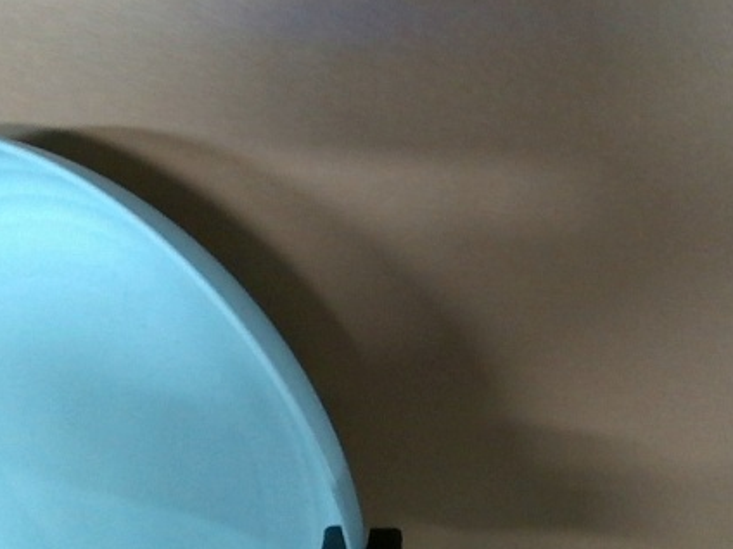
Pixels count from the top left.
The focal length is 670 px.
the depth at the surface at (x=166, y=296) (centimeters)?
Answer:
17.1 centimeters
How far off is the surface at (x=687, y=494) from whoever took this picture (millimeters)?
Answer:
151 millimeters
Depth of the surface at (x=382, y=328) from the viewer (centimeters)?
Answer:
16.3 centimeters
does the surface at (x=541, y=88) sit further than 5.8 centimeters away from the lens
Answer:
yes
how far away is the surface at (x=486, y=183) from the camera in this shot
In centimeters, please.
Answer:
14.2 centimeters
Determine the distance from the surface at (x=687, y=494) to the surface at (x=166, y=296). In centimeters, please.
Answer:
13.6 centimeters
